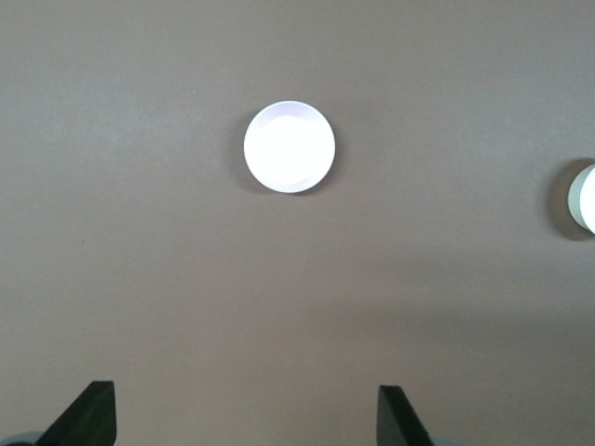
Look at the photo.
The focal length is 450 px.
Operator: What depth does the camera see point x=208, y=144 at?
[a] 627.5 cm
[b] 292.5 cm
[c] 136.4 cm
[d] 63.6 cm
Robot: [d] 63.6 cm
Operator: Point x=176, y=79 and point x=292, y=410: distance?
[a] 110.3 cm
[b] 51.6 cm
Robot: [b] 51.6 cm
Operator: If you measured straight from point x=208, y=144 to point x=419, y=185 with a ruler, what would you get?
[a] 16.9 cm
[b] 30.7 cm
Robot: [b] 30.7 cm
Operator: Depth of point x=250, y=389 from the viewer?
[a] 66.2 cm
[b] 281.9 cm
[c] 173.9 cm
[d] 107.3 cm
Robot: [a] 66.2 cm
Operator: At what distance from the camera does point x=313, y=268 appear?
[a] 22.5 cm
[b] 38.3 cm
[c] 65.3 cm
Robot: [c] 65.3 cm
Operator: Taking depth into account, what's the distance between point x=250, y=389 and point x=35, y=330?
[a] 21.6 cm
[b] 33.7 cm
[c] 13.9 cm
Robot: [b] 33.7 cm
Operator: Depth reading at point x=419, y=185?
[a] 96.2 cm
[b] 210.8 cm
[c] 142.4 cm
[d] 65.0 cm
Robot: [d] 65.0 cm
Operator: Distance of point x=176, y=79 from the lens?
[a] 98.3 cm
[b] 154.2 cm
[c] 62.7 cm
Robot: [c] 62.7 cm
